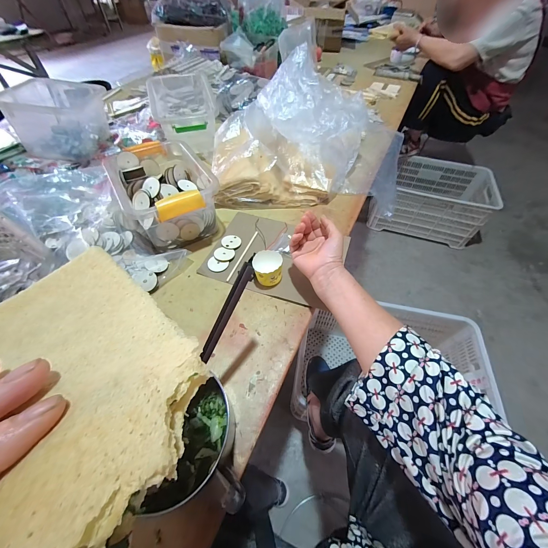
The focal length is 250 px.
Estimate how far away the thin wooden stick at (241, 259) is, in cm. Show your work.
Opposite edges: (258, 231), (227, 282)
Real size ≈ 13.1 cm
Size in the image = √((258 - 227)² + (282 - 231)²) = 60 px
Distance = focal length × real size / size in the image = 250 × 13.1 / 60 = 54.6 cm
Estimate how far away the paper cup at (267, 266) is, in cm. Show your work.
Opposite edges: (267, 250), (267, 287)
Real size ≈ 7.4 cm
Size in the image = 287 - 250 = 37 px
Distance = focal length × real size / size in the image = 250 × 7.4 / 37 = 50.0 cm
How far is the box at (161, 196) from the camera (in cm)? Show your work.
Opposite edges: (147, 142), (183, 247)
Real size ≈ 25.0 cm
Size in the image = √((183 - 147)² + (247 - 142)²) = 111 px
Distance = focal length × real size / size in the image = 250 × 25.0 / 111 = 56.3 cm
